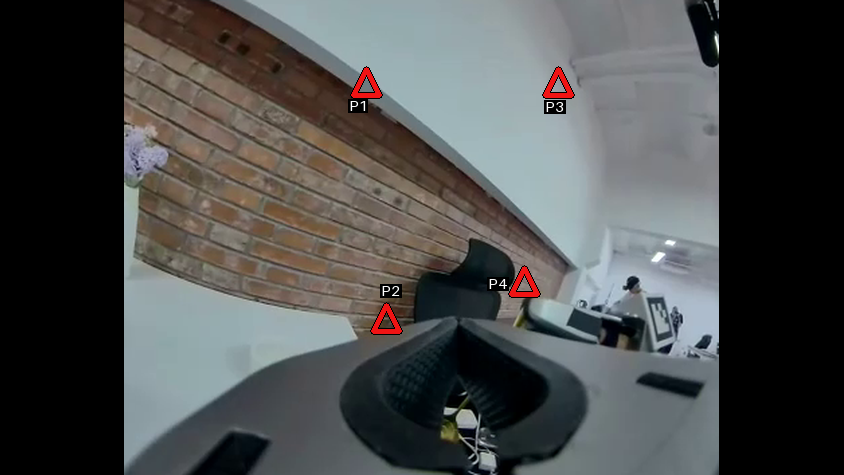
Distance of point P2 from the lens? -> Approximately 83.4 centimetres.
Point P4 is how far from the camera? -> Roughly 151.2 centimetres from the viewpoint.
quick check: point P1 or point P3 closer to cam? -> That would be point P1.
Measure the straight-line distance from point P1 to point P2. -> It comes to 83.5 centimetres.
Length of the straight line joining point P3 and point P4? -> It comes to 154.2 centimetres.
